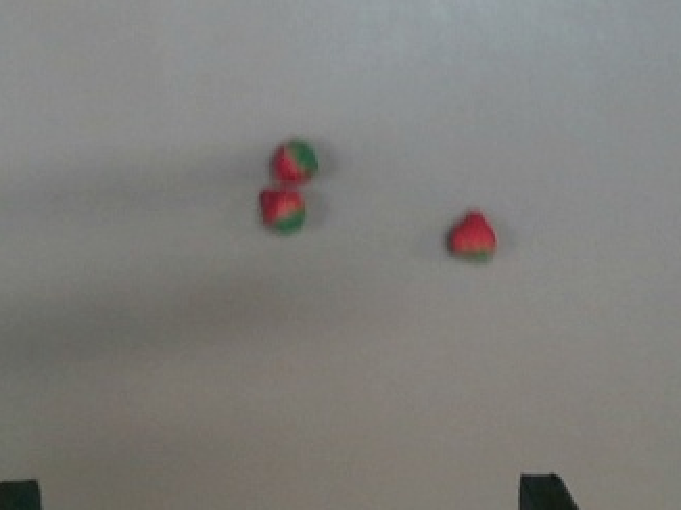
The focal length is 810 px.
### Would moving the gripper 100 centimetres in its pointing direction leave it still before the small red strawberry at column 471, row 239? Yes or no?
no

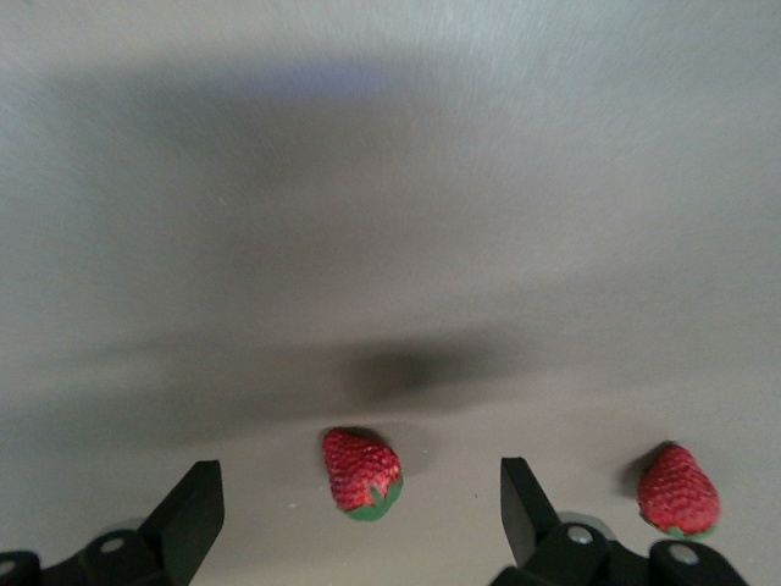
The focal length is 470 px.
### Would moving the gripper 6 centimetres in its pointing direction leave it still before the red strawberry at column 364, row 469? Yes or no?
no

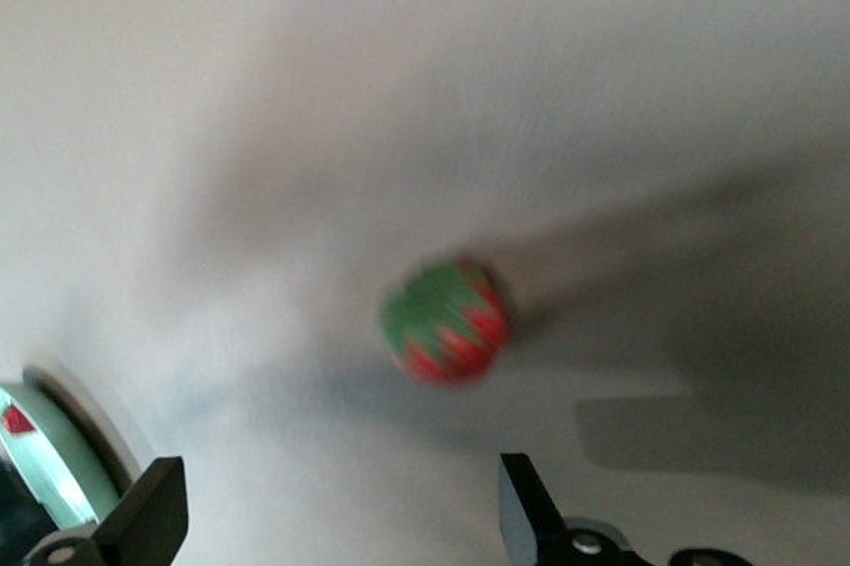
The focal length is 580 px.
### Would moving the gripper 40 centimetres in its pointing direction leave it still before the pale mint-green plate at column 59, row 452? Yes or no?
no

